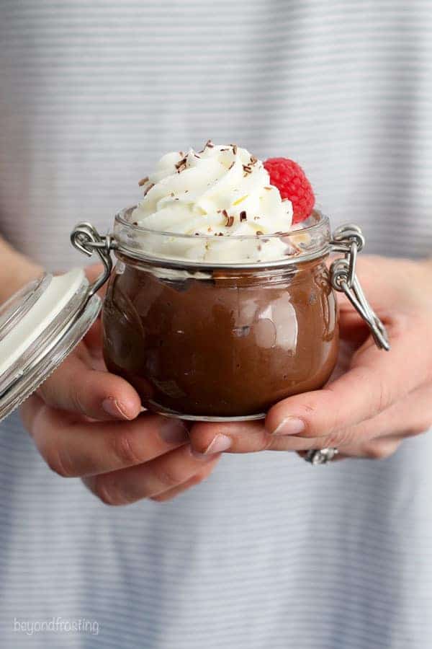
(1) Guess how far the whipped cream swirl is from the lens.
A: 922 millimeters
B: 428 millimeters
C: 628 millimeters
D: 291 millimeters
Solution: B: 428 millimeters
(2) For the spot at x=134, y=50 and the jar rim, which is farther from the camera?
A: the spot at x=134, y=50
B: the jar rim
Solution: A: the spot at x=134, y=50
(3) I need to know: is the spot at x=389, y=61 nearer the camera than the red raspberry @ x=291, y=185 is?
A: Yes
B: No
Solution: B: No
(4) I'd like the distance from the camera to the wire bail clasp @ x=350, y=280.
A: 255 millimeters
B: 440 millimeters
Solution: B: 440 millimeters
